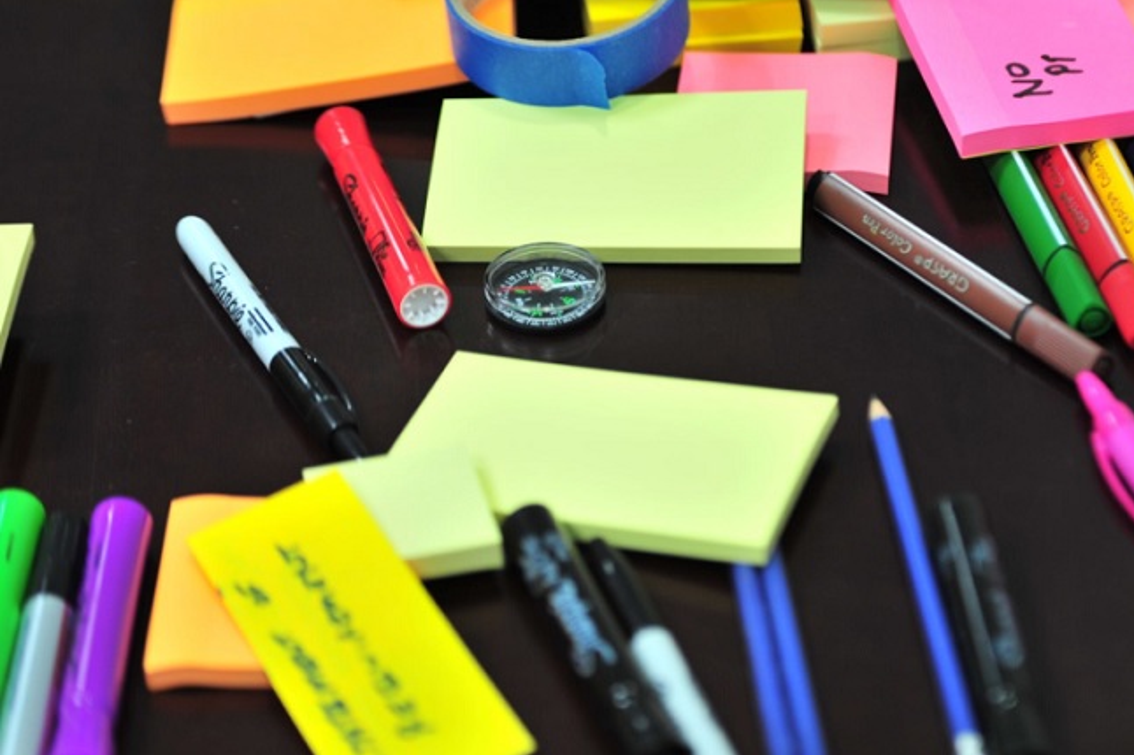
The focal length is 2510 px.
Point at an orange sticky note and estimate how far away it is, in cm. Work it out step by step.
Pixel: (308, 44)
Endpoints: (167, 62), (511, 16)
Apparent size = √((511 − 167)² + (62 − 16)²) = 347 px
True size ≈ 12.5 cm
Depth = focal length × true size / apparent size = 2510 × 12.5 / 347 = 90.4 cm
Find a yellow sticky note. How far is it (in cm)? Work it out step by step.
Pixel: (629, 450)
Endpoints: (415, 415), (804, 478)
Apparent size = √((804 − 415)² + (478 − 415)²) = 394 px
True size ≈ 11.6 cm
Depth = focal length × true size / apparent size = 2510 × 11.6 / 394 = 73.9 cm
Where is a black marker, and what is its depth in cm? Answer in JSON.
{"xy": [987, 636], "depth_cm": 68.6}
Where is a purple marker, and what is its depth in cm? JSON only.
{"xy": [97, 655], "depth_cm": 69.5}
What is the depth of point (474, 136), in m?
0.85
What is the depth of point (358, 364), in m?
0.80
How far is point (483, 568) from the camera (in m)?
0.72
